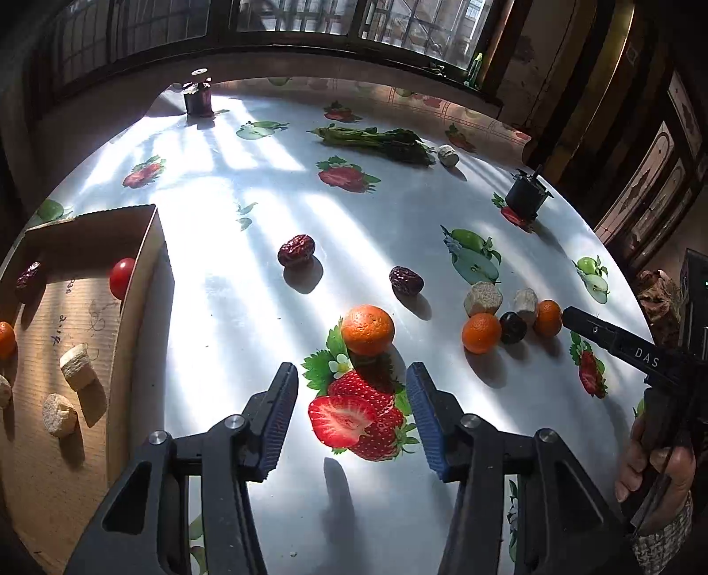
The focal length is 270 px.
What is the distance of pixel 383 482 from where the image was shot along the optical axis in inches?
5.07

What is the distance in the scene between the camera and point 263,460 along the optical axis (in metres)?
0.067

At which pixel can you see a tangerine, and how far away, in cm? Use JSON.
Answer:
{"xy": [367, 330], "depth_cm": 15.9}

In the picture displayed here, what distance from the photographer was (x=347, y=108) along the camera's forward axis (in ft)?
1.511

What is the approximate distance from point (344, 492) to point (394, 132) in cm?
42.6

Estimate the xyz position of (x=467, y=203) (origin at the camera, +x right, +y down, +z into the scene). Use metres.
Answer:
(0.156, -0.128, 0.331)

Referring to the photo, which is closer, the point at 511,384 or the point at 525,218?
the point at 511,384

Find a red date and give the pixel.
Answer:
(29, 277)

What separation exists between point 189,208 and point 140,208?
64 millimetres

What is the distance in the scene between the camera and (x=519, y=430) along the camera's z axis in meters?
0.160

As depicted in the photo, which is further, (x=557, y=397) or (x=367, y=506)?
(x=557, y=397)

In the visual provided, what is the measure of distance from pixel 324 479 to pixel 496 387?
140 mm

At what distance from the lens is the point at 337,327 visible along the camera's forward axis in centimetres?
18.3

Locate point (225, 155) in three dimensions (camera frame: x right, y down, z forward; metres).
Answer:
(-0.165, -0.185, 0.290)

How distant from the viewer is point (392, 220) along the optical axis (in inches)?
10.44

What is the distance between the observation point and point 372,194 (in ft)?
0.937

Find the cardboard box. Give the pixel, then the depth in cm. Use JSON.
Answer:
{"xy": [133, 301], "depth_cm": 13.2}

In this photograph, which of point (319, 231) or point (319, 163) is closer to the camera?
point (319, 231)

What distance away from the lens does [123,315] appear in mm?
117

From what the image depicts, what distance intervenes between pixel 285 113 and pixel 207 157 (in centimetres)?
22.3

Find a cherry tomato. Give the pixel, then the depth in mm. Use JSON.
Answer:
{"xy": [122, 277], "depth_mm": 138}
